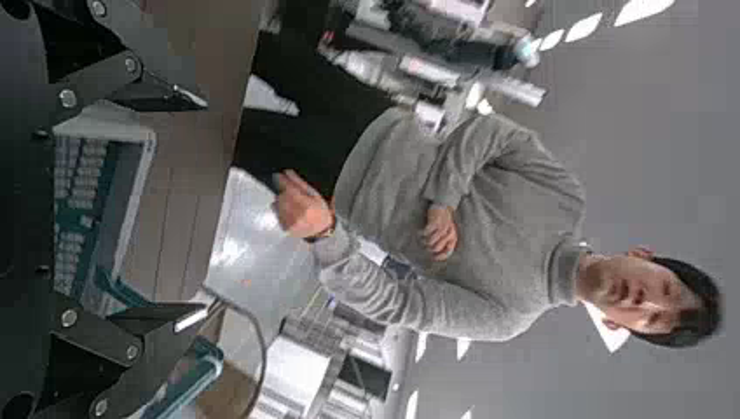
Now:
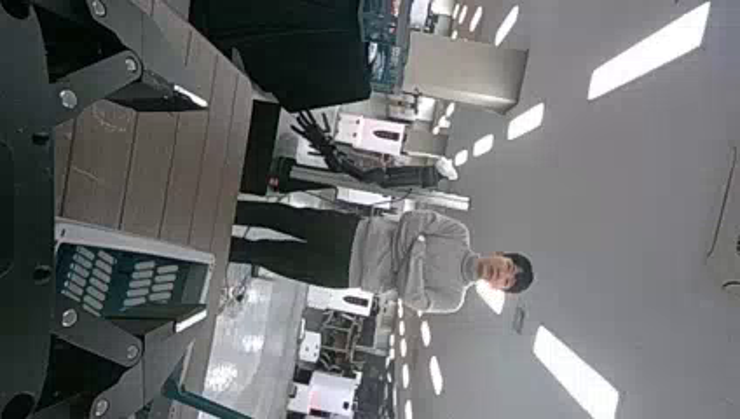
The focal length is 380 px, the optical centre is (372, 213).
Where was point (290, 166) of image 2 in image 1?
[348, 21]
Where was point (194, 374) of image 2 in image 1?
[202, 234]
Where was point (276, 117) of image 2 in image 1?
out of view
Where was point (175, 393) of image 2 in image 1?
[112, 283]
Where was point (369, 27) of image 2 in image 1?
out of view
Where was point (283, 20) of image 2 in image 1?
out of view
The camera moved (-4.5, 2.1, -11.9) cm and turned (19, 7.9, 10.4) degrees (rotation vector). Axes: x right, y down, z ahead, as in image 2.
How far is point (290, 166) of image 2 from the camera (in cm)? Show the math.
Match in image 1: (348, 21)
Lens distortion: small
Without the rotation = (348, 21) rotated by (-19, -7.9, -10.4) degrees = (278, 169)
Disparity in x = 278 - 290 = -12 px
Pixels from centre = 278 - 372 = -94 px
Depth = (focal length * move right - pixels from centre * move ahead) / disparity = (380 * (-4.5) - (-94) * (-11.9)) / (-12) = (-1710 - 1118.6) / (-12) = -2828.6 / (-12) = 235.7 cm
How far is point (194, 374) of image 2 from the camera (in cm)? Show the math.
Match in image 1: (202, 234)
Lens distortion: small
Without the rotation = (202, 234) rotated by (-19, -7.9, -10.4) degrees = (134, 418)
Disparity in x = 134 - 194 = -60 px
Pixels from centre = 134 - 372 = -238 px
Depth = (focal length * move right - pixels from centre * move ahead) / disparity = (380 * (-4.5) - (-238) * (-11.9)) / (-60) = (-1710 - 2832.2) / (-60) = -4542.2 / (-60) = 75.7 cm
